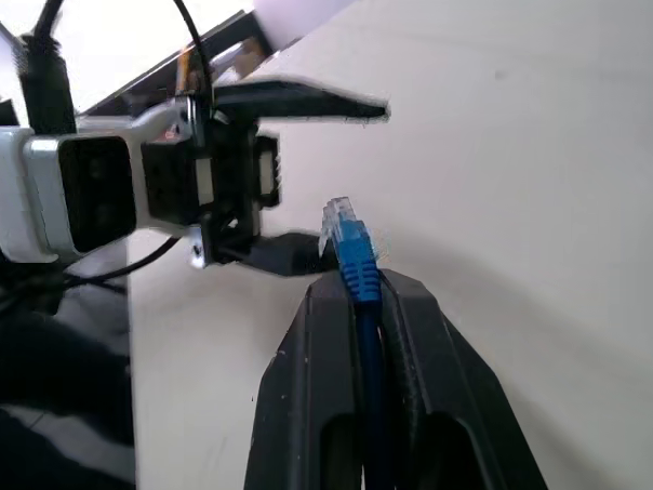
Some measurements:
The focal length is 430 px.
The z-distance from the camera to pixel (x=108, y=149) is 16 centimetres.
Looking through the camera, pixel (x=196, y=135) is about 17 centimetres away.
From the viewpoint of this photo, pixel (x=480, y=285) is 21 centimetres away.
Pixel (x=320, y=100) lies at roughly 17 centimetres from the camera.
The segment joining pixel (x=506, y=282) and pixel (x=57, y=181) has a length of 19 centimetres.
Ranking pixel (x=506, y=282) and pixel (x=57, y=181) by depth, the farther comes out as pixel (x=506, y=282).
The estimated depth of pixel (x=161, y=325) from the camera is 30 centimetres.
